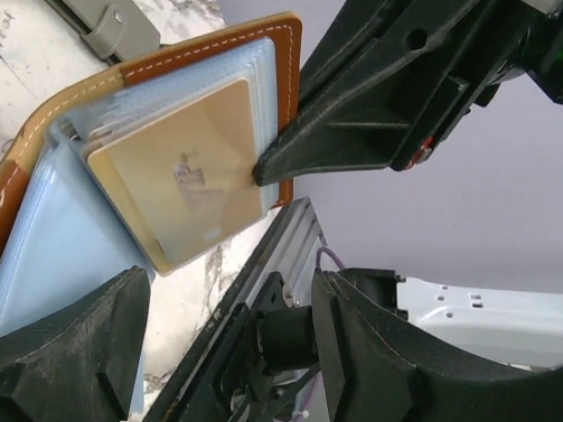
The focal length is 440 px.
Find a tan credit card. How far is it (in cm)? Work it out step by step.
Pixel: (176, 177)
Opposite edges: (122, 216), (254, 150)
Size in pixels = √((254 - 122)² + (216 - 150)²) = 148 px
Physical size ≈ 5.4 cm
Depth = focal length × physical size / size in pixels = 440 × 5.4 / 148 = 16.1 cm
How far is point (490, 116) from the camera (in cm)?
58.0
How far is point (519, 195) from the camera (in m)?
0.609
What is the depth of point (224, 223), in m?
0.189
